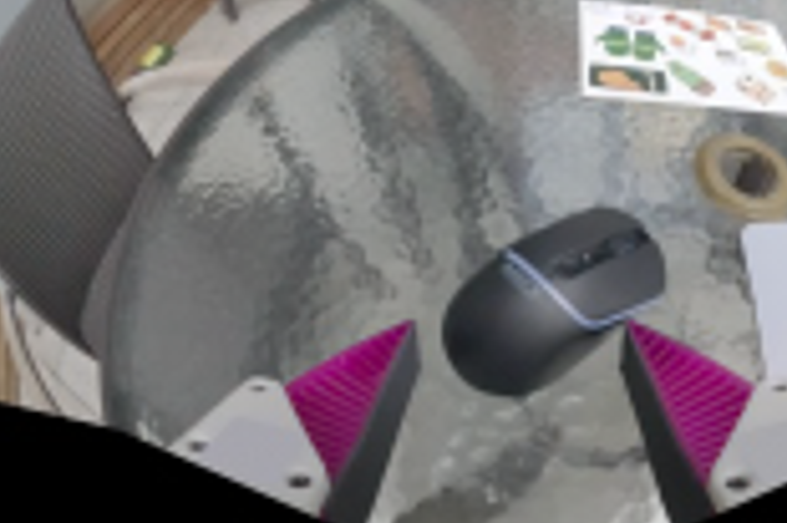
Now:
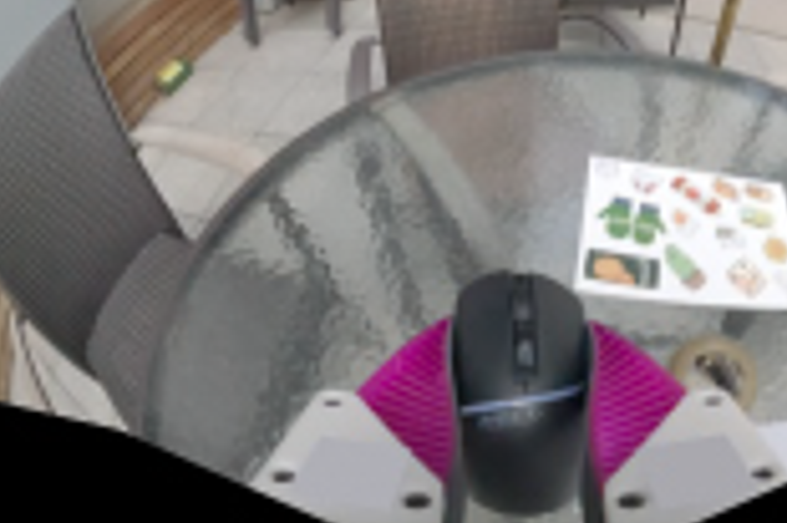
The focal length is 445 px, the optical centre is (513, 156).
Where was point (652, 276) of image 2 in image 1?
[659, 84]
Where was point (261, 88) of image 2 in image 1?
hidden
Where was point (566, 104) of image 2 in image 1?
out of view
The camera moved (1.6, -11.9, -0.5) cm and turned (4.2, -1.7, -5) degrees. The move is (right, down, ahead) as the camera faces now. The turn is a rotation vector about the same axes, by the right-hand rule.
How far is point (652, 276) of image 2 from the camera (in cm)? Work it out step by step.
Match in image 1: (659, 84)
Lens distortion: too large to triangulate
Estimated depth ≈ 34.1 cm
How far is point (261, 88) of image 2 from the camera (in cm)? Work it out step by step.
Match in image 1: hidden, so can't triangulate
Estimated depth ≈ 189.2 cm
